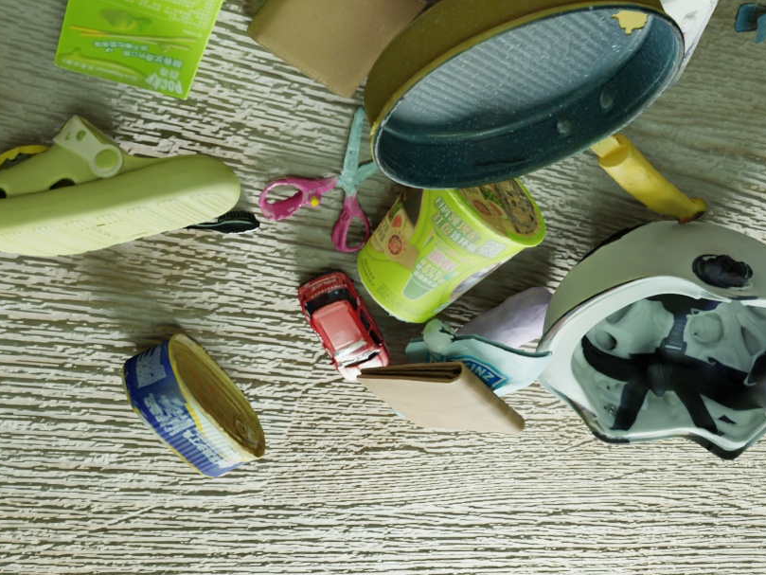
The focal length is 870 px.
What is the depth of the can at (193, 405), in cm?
73.3
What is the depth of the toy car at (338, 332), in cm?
74.7
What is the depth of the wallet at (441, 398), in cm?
73.5
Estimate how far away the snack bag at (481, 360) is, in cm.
75.8
